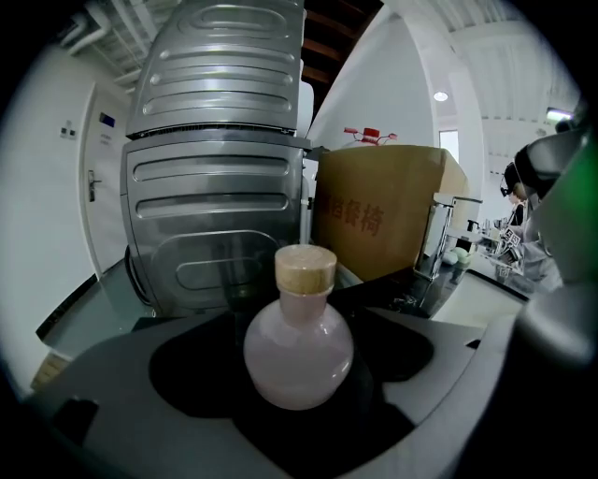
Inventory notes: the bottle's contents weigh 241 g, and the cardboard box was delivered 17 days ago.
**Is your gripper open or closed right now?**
I can't tell for sure from this view whether my gripper is open or closed.

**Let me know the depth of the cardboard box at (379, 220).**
~37.3 cm

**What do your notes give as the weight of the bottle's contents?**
The bottle's contents weigh 241 g.

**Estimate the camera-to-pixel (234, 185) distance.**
~31.7 cm

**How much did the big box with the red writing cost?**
I can't tell its price.

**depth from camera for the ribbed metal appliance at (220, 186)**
~30.4 cm

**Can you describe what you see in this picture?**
A round, pale pink bottle with a wooden-looking stopper is close in front of me in a white-walled room, with ribbed metal panels, a large cardboard box and a person at the right behind it.

